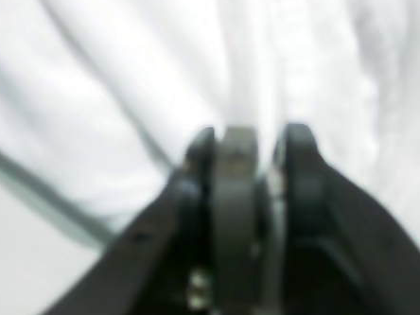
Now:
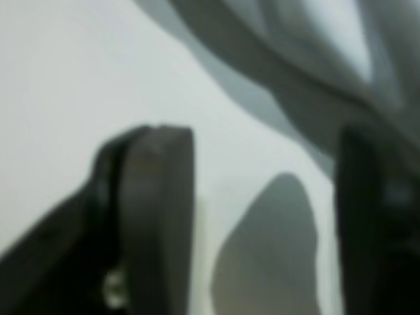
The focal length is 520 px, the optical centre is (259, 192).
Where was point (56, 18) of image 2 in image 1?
out of view
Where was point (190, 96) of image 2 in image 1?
out of view
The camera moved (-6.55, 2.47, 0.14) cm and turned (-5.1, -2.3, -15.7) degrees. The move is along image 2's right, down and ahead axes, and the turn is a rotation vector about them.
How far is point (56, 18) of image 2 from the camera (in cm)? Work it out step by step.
In image 1: out of view, so can't triangulate
Depth ≈ 13.0 cm
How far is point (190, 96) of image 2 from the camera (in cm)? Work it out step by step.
In image 1: out of view, so can't triangulate
Depth ≈ 12.6 cm
